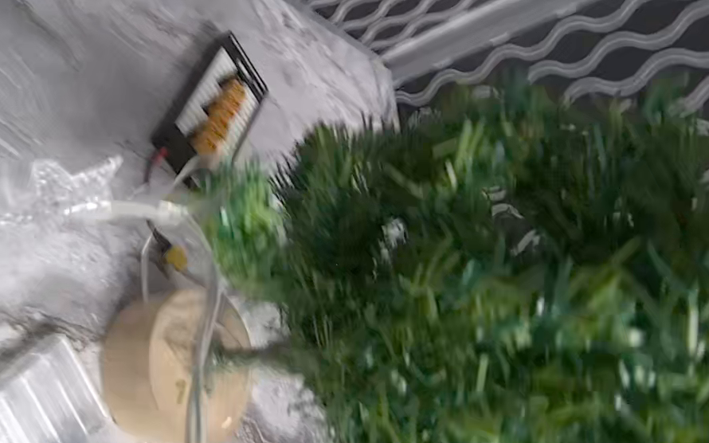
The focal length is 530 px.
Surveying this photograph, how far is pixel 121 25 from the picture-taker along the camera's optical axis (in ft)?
1.259

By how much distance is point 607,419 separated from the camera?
194 millimetres

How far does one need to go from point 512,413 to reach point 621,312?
42 mm

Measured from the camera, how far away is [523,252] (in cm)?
20.7

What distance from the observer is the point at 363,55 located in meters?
0.786

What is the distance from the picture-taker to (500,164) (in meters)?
0.204

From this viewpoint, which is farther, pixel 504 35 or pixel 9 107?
pixel 504 35

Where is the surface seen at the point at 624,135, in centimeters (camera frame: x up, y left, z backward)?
(2.7, -8.5, -21.4)

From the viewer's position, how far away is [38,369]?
256mm

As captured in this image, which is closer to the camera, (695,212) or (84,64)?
(695,212)

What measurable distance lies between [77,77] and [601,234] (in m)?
0.314

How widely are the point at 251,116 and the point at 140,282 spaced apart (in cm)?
19.2

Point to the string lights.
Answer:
(196,417)

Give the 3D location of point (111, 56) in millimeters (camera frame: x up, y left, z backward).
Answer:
(116, 180, -369)

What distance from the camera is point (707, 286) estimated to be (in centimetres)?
18.7

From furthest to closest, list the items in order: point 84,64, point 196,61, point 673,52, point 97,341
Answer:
point 673,52
point 196,61
point 84,64
point 97,341

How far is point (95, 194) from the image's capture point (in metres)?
0.332

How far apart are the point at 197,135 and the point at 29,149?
0.142m
